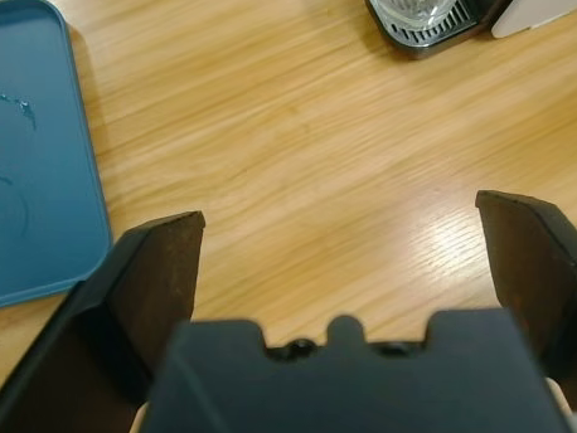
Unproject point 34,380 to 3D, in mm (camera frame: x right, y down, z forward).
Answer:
(-42, 27, 66)

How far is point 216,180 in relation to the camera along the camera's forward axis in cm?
31.3

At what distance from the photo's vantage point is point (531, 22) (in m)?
0.314

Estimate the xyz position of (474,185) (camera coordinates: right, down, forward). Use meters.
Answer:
(0.159, -0.027, 0.307)

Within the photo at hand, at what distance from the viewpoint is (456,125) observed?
0.316 metres

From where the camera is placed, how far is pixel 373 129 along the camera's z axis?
12.48 inches

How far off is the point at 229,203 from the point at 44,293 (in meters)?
0.148

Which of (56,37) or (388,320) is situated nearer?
(388,320)

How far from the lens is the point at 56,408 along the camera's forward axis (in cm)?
6.9

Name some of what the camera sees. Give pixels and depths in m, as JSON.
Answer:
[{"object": "teal tray", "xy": [0, 193], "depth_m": 0.312}]

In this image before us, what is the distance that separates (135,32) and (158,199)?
0.141 m

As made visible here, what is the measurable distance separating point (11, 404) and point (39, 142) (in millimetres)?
307

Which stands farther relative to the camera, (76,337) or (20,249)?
(20,249)

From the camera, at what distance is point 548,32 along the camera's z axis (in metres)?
0.329

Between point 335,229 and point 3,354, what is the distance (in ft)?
0.864

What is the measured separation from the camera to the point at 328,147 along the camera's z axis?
1.034 feet

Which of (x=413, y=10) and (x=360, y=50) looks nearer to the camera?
(x=413, y=10)

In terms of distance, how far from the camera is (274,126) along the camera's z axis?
1.047ft
